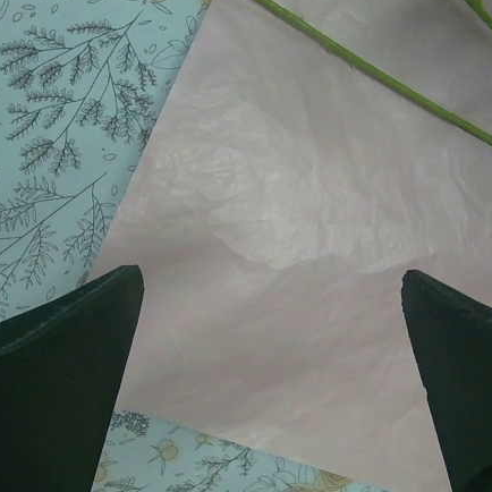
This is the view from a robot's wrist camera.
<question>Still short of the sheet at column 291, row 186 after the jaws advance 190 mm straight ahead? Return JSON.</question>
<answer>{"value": false}</answer>
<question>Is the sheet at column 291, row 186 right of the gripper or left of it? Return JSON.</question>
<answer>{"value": "right"}</answer>
